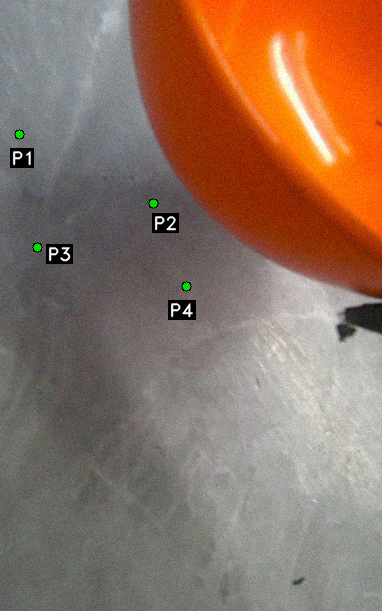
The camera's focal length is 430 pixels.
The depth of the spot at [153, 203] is 17.4 centimetres.
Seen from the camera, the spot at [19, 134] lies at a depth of 16.6 centimetres.
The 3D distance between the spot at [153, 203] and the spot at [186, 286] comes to 3.7 centimetres.
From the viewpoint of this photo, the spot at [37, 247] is 15.6 centimetres away.
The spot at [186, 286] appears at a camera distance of 16.9 centimetres.
